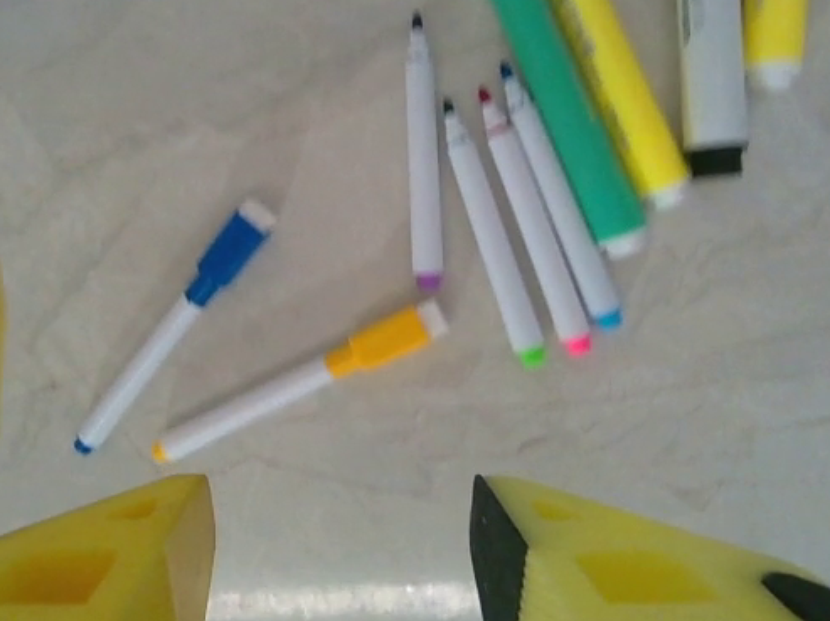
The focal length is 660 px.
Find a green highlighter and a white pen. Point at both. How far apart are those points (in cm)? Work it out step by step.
Green highlighter: at (611, 206), depth ≈ 19.3 cm
White pen: at (514, 169), depth ≈ 20.3 cm
Difference in the image plane ≈ 2.8 cm
Depth difference = 20.3 − 19.3 = 1.0 cm
Straight-line distance = √(difference in the image plane² + depth difference²) = √(2.8² + 1.0²) = 3.0 cm
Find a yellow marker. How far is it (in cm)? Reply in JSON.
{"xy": [585, 12], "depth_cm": 19.2}
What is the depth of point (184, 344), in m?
0.238
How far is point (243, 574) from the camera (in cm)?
23.7
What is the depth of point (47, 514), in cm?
25.4
